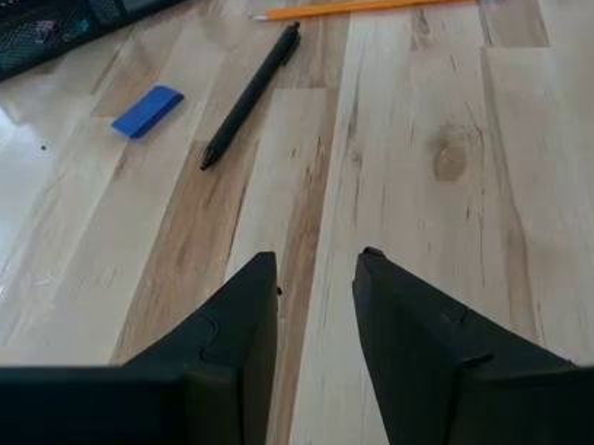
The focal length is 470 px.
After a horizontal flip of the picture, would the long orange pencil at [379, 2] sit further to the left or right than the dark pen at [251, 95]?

Left.

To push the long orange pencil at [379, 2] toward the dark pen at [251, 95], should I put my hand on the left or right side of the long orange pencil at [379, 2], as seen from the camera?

Right.

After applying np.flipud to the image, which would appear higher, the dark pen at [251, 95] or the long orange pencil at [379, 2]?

The dark pen.

